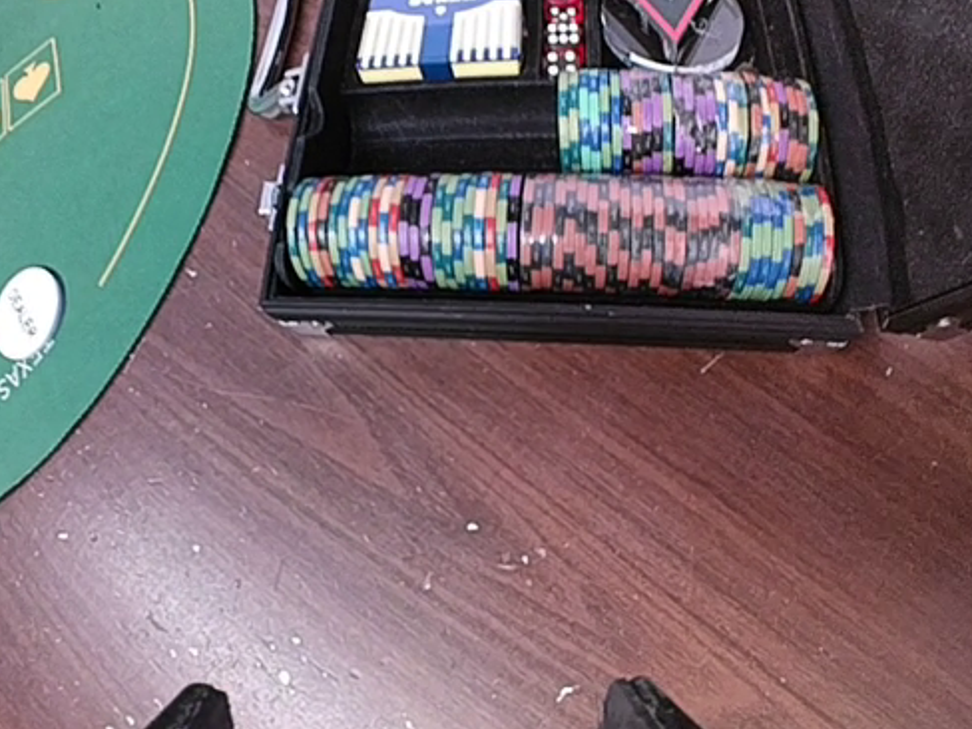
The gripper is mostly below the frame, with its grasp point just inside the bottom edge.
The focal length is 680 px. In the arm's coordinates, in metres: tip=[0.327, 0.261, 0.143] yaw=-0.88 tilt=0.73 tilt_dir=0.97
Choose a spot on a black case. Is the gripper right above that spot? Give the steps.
Black case: at (907, 34)
Going straight down, the gripper lands at: (511, 625)
Offset right in the picture ≈ 0.156 m
Offset up in the picture ≈ 0.172 m
Picture right, in the arm's axes = (cos(yaw), sin(yaw)) = (cos(-0.88), sin(-0.88)) = (0.637, -0.771)
Picture up, in the arm's axes = (-sin(yaw), cos(yaw)) = (0.771, 0.637)
Move = offset right × picture right + offset up × picture up = 0.156 × (0.637, -0.771) + 0.172 × (0.771, 0.637) = (0.232, -0.011) m
New position = tip + move = (0.327, 0.261) + (0.232, -0.011) = (0.559, 0.250) m
Distance to move = √(0.232² + (-0.011)²) = 0.232 m
Lined up (within 0.02 m)? 0.232 ≥ 0.02, so no
